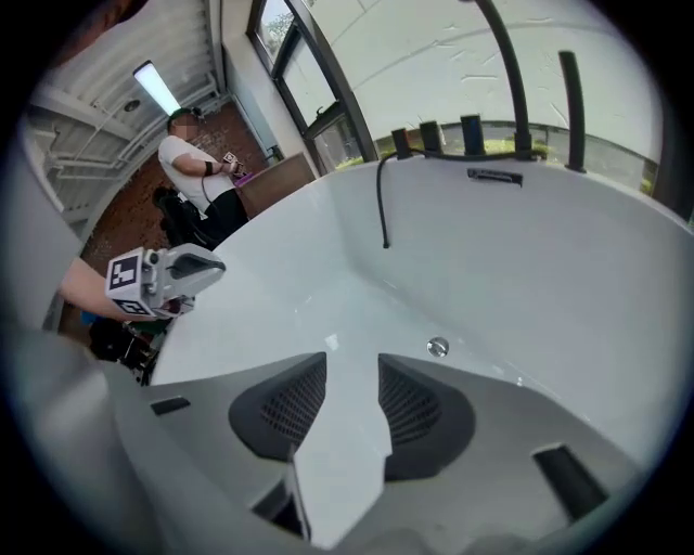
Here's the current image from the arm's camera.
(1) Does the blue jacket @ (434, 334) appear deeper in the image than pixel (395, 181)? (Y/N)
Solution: No blue jacket visible.
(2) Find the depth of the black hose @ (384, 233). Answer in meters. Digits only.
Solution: 0.557
